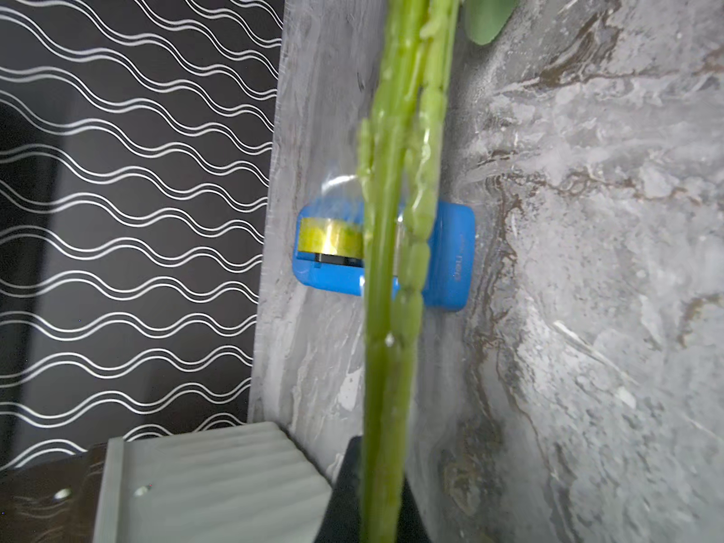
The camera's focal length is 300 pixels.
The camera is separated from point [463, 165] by 0.153 m.
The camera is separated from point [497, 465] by 0.133 m.
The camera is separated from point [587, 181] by 0.108 m.
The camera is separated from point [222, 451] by 0.246 m.
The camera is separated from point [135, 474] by 0.198 m.
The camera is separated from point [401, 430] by 0.065 m.
